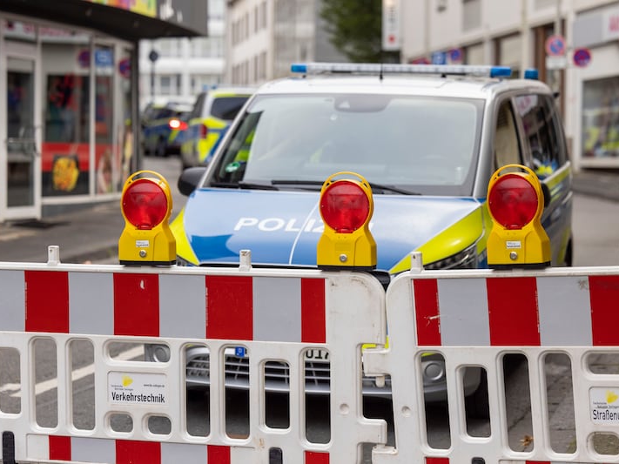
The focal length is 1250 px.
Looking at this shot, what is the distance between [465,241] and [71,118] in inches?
514

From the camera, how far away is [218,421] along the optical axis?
451cm

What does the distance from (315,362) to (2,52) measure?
11.9 meters

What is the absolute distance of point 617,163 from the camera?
94.9ft

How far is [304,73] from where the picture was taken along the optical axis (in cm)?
884

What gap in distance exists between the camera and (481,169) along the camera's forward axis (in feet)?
23.1

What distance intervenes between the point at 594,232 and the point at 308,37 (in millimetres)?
56615

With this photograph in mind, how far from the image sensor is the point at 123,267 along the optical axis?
4574mm

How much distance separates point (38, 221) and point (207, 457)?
1262cm

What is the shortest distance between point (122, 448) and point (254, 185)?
8.98ft

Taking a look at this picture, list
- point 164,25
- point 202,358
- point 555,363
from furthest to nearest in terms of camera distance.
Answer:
point 164,25 → point 555,363 → point 202,358

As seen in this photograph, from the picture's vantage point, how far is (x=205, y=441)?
4529mm

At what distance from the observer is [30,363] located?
473 cm

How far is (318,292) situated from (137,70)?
56.0ft

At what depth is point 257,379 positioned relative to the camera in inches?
177

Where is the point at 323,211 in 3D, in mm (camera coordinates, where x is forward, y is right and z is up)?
(4340, 48, 73)

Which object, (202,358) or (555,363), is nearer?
(202,358)

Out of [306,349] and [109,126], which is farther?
[109,126]

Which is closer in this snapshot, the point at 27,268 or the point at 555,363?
the point at 27,268

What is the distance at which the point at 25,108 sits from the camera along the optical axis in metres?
17.1

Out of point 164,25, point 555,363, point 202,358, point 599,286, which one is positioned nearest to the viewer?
point 599,286

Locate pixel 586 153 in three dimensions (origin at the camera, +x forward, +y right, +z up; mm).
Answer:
(30968, 6863, 1943)

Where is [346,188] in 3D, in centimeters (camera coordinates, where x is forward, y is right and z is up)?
(431, 13, 15)
